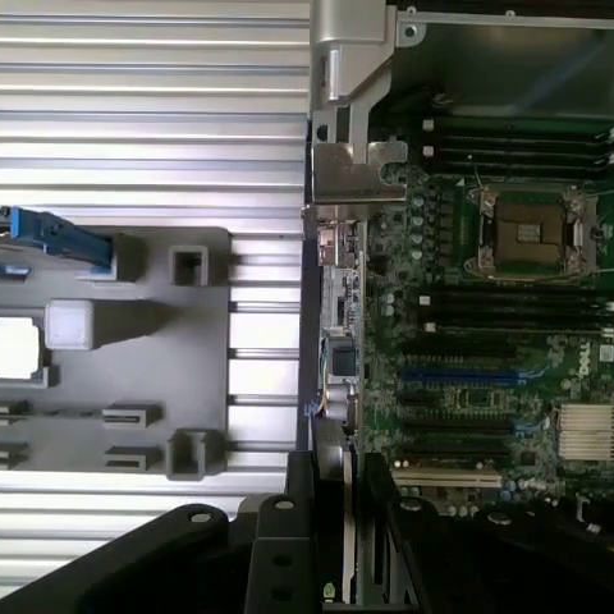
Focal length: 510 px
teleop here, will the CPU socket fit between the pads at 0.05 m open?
No
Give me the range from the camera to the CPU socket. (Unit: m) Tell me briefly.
Roughly 0.397 m.
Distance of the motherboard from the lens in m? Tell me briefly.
About 0.397 m.
